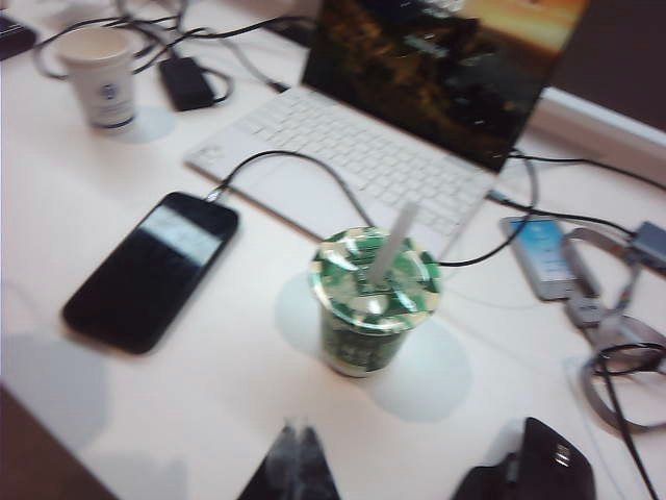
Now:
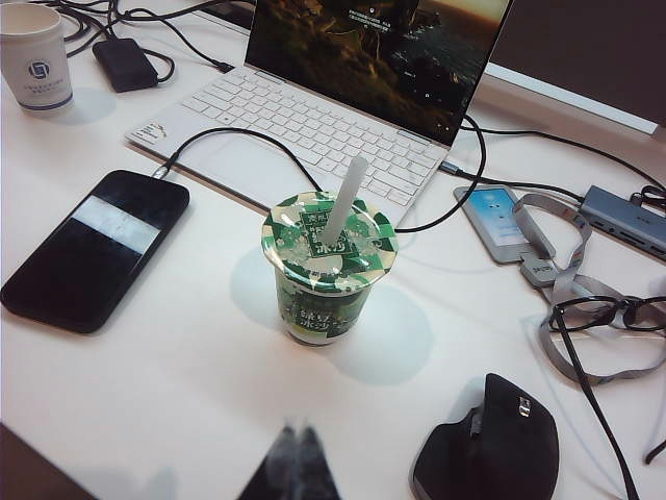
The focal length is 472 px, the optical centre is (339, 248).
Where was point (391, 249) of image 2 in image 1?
[436, 291]
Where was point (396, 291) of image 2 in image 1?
[437, 324]
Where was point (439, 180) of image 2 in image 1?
[485, 209]
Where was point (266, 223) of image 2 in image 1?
[315, 259]
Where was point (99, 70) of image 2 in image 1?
[161, 88]
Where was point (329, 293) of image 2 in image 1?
[371, 332]
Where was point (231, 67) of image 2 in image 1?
[286, 87]
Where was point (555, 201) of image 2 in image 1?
[605, 237]
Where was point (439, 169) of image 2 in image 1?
[486, 197]
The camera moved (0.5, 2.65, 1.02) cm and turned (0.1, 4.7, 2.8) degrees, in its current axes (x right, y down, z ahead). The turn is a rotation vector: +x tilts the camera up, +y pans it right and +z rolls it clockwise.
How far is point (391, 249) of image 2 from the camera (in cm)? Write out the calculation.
Same point in image 1: (436, 291)
Lens distortion: small
Corrected for the turn = (436, 291) rotated by (-0.1, -4.7, -2.8) degrees = (398, 287)
Disparity in y = 287 - 249 = 38 px
Pixels from centre = 287 - 248 = 39 px
Depth = (focal length * move down - pixels from centre * move ahead) / disparity = (472 * 2.65 - 39 * 1.02) / 38 = (1250.8 - 39.78) / 38 = 1211.02 / 38 = 31.9 cm
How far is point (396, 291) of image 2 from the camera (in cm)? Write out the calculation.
Same point in image 1: (437, 324)
Lens distortion: small
Corrected for the turn = (437, 324) rotated by (-0.1, -4.7, -2.8) degrees = (401, 320)
Disparity in y = 320 - 291 = 29 px
Pixels from centre = 320 - 248 = 72 px
Depth = (focal length * move down - pixels from centre * move ahead) / disparity = (472 * 2.65 - 72 * 1.02) / 29 = (1250.8 - 73.44) / 29 = 1177.36 / 29 = 40.6 cm
